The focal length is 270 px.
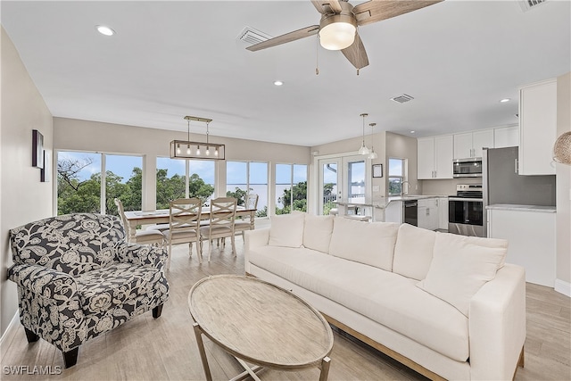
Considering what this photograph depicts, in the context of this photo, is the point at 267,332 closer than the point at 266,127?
Yes

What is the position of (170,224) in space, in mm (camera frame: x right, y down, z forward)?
(-1697, 502, 3936)

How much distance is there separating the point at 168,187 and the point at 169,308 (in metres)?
3.74

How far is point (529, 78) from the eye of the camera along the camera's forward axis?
306 centimetres

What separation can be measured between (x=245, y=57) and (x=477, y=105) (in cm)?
364

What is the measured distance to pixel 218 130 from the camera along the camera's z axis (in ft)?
19.3

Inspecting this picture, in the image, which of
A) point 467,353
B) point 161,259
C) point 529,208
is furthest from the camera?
point 529,208

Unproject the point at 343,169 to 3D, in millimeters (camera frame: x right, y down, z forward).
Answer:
(1597, -585, 7266)

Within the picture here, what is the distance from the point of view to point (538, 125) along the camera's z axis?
3291mm

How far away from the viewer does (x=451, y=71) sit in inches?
113

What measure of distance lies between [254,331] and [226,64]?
2.44 m

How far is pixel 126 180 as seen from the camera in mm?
5445

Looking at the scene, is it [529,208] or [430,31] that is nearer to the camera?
[430,31]

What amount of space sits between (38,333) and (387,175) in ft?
19.7

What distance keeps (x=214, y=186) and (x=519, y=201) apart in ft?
19.2

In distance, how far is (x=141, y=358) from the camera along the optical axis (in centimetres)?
191

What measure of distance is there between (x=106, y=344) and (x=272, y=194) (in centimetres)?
573

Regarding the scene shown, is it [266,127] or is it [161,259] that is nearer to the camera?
[161,259]

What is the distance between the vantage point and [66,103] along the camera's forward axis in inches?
156

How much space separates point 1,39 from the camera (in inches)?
81.6

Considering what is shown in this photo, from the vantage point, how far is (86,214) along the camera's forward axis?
8.76 ft

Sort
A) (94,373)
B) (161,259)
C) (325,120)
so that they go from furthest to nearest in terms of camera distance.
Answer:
(325,120) → (161,259) → (94,373)

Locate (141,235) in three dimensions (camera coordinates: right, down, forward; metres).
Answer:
(-2.11, 0.65, 3.90)
